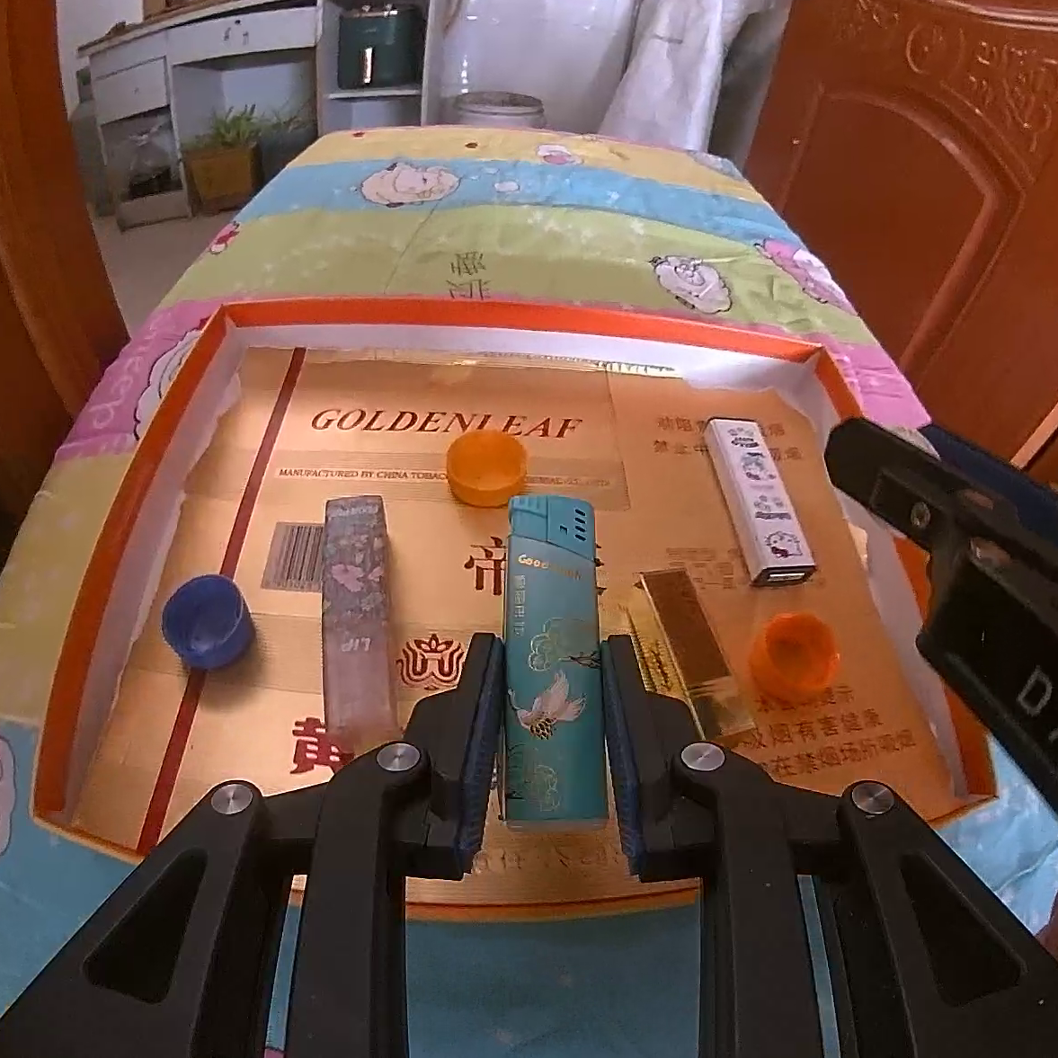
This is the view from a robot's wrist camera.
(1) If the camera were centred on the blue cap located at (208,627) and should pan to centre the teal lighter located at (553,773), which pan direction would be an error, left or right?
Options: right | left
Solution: left
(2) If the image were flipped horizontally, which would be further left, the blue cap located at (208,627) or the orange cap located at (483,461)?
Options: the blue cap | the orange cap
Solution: the orange cap
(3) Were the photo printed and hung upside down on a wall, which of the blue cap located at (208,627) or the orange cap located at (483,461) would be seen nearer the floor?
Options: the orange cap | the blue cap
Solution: the orange cap
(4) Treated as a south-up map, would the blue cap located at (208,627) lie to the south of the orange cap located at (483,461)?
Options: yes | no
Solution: no
